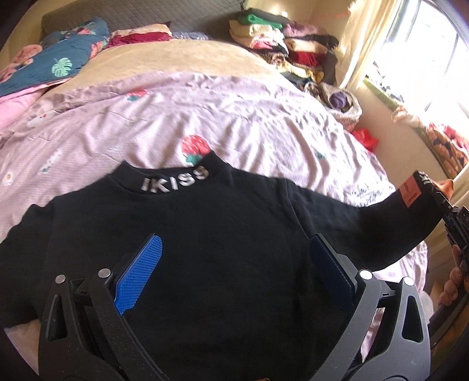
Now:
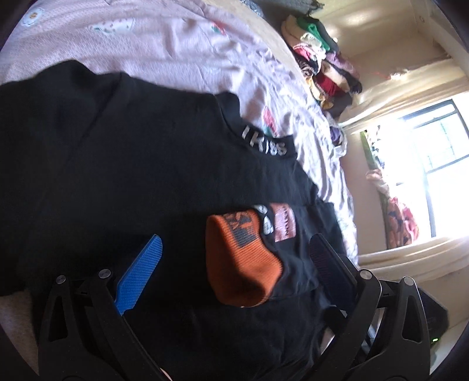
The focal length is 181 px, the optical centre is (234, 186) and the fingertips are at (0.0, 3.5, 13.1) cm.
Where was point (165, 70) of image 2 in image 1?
[85, 173]
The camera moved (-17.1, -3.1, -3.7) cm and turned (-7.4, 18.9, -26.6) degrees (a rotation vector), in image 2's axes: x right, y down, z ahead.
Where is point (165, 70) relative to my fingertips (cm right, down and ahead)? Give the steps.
In image 1: (85, 173)
Lens distortion: too large to triangulate
Depth by eye ≈ 15.5 cm
Right of the camera ≈ -7.4 cm
Down from the camera ≈ -12.5 cm
From the fingertips = (right, down, depth) - fingertips = (-7.4, -12.5, 15.5) - (0.0, 3.5, 13.1) = (-7.4, -16.0, 2.4) cm
Is that point where the fingertips would close? no
